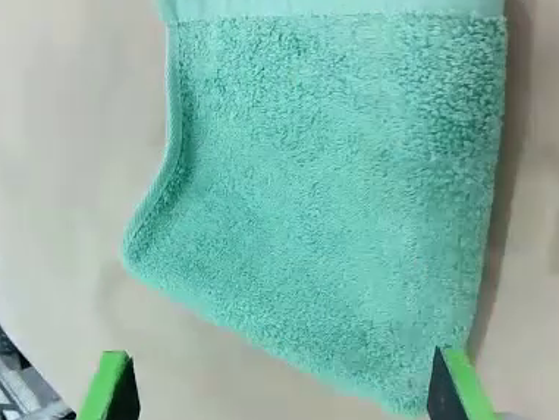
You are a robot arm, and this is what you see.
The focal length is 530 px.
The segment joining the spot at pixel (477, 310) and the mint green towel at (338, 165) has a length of 80 millimeters.
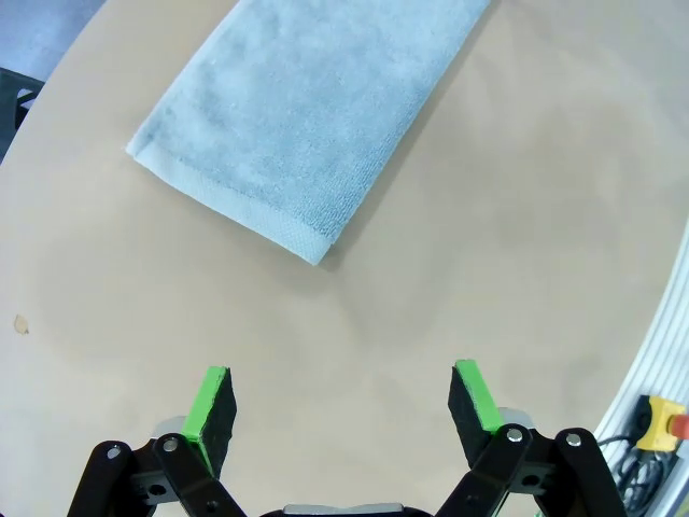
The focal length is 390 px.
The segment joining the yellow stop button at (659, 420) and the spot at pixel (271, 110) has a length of 616 millimeters.
